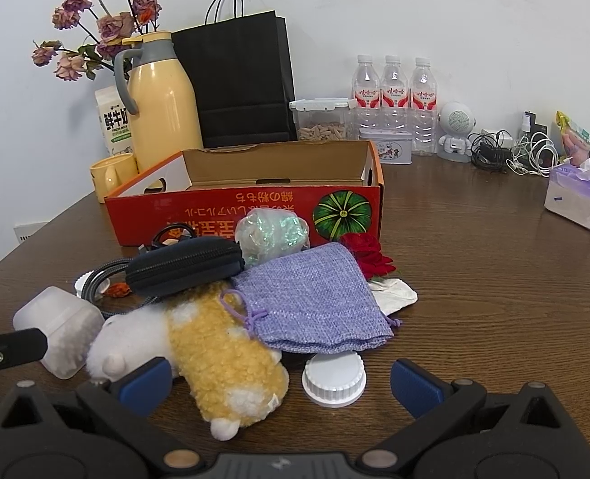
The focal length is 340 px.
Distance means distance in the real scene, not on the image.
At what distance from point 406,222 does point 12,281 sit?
55.8 centimetres

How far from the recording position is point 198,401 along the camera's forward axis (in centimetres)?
16.2

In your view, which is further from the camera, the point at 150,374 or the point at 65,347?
the point at 65,347

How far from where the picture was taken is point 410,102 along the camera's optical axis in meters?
0.669

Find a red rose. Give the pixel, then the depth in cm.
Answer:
(368,255), 29.2 cm

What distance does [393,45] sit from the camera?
25.71 inches

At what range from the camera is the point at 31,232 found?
107.6cm

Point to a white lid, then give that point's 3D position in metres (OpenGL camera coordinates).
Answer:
[334,380], at (0.024, -0.083, -0.188)

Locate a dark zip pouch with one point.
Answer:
(187, 266)

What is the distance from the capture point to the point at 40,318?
0.216 metres

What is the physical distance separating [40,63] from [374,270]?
0.888 meters

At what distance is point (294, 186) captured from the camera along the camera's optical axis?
1.084ft

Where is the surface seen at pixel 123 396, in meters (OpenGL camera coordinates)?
(-0.053, -0.047, -0.086)

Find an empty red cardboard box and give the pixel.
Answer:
[237,212]

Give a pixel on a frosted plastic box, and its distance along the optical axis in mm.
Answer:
[58, 330], 208 mm

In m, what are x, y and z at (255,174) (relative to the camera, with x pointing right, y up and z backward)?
(-0.067, 0.113, -0.574)

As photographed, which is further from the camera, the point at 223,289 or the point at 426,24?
the point at 426,24

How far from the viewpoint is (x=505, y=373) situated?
192mm

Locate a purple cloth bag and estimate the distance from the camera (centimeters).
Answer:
(309, 303), 21.0 centimeters

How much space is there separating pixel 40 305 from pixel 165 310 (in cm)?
14.6

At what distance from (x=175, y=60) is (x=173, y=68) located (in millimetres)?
21

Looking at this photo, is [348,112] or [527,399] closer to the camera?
[527,399]

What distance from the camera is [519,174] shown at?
23.97 inches
